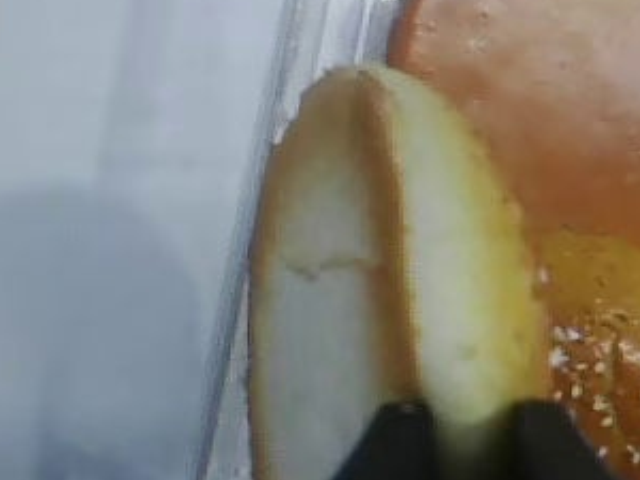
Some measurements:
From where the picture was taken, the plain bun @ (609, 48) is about 8.9 in away.
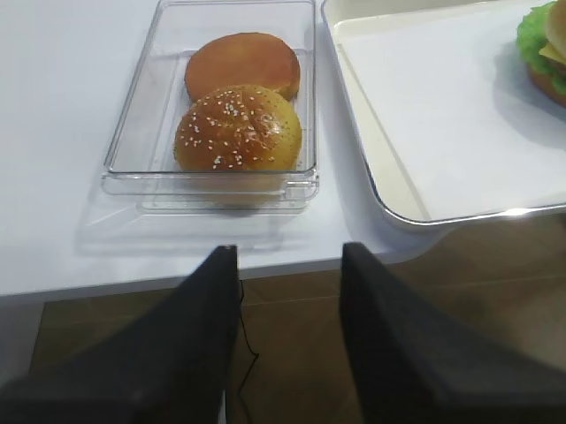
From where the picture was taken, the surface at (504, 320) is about 40.6 in away.
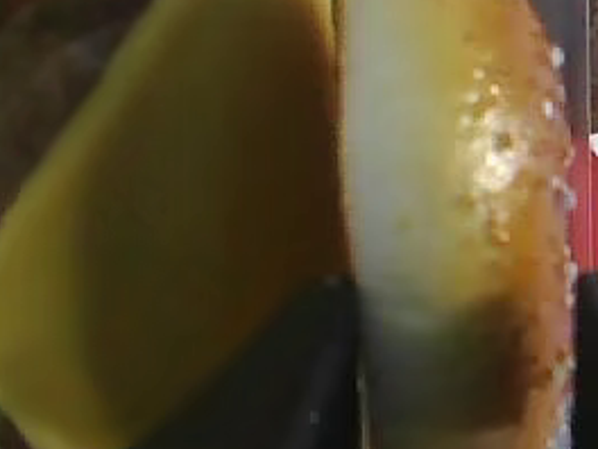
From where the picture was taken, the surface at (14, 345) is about 5.1 in away.
